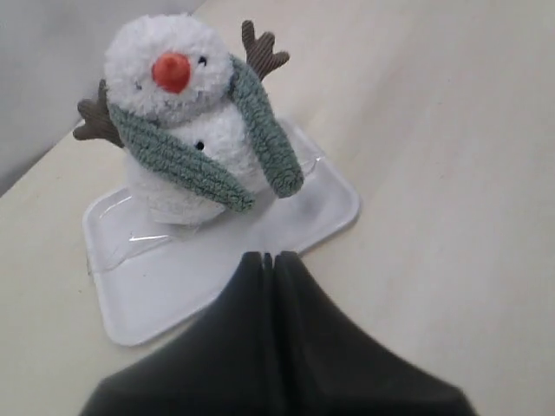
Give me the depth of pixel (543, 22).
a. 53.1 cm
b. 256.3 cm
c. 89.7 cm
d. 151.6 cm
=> a.
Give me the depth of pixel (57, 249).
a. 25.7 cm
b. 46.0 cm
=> b.
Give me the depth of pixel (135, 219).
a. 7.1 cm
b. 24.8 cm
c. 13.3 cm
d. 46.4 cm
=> d.
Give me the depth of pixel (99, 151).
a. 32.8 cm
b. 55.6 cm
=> b.
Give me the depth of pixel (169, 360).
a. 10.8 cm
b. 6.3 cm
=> b.
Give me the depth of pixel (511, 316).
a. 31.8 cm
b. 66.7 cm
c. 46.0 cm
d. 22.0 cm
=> a.
